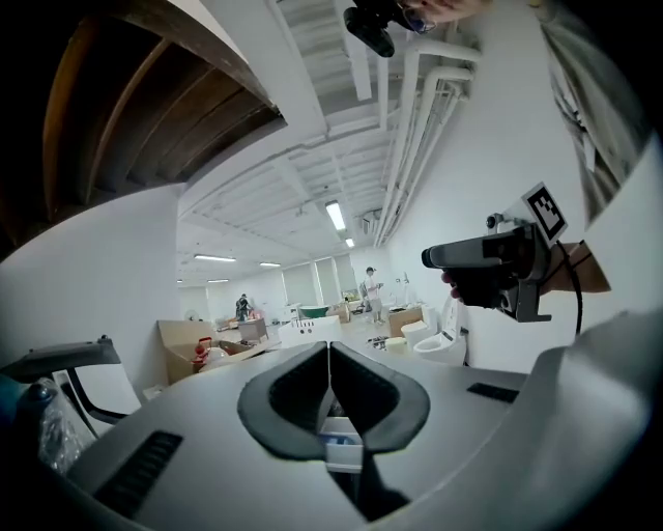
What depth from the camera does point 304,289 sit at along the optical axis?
15.800 ft

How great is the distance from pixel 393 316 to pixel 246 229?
3.48 metres

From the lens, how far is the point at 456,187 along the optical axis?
1226 millimetres

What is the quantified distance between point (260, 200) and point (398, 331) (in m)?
3.35

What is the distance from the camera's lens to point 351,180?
2.22 meters

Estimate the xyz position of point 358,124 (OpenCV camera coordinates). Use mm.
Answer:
(250, -1201, 1043)

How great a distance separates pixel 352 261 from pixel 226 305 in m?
4.45

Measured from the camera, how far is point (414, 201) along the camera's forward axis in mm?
2326

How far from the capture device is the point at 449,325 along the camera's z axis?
170.4 centimetres

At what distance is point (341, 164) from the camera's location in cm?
181.1

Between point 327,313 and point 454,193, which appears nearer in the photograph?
point 454,193

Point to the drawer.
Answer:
(338, 440)

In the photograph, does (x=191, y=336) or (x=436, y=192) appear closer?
(x=191, y=336)

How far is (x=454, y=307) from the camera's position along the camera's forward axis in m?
1.65

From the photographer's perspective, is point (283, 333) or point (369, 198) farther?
point (283, 333)

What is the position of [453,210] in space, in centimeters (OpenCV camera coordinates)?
(136.3, -62.7, 140.3)

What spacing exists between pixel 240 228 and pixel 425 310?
12.773 feet

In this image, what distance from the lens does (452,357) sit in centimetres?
152.5
